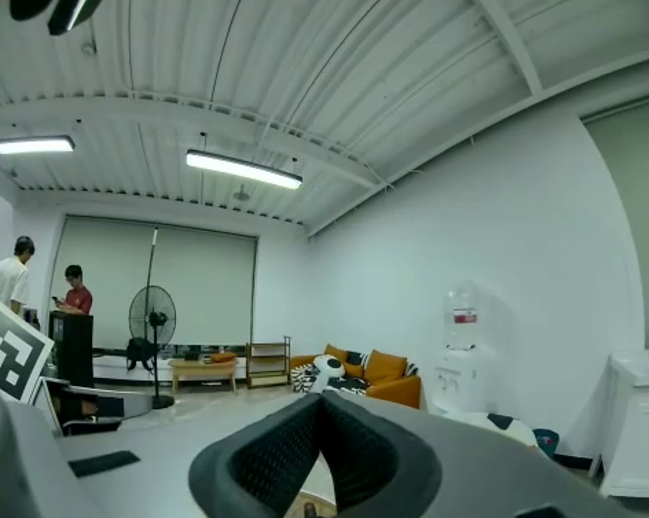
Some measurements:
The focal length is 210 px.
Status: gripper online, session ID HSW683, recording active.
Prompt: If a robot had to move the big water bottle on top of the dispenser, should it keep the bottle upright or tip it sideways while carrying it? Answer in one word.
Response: Upright

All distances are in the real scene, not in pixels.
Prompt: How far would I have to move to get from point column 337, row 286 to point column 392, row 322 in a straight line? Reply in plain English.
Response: The vector from point column 337, row 286 to point column 392, row 322 has a length of 1.19 meters.

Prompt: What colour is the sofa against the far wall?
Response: Orange

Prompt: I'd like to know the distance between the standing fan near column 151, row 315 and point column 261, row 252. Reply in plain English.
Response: The direct distance between the standing fan near column 151, row 315 and point column 261, row 252 works out to 2.07 meters.

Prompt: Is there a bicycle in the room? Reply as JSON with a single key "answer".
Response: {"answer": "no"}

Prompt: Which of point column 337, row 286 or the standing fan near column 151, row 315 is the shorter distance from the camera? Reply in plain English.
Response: When point column 337, row 286 and the standing fan near column 151, row 315 are compared by distance to the camera, the closer is the standing fan near column 151, row 315.

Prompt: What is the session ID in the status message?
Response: The session ID is HSW683.

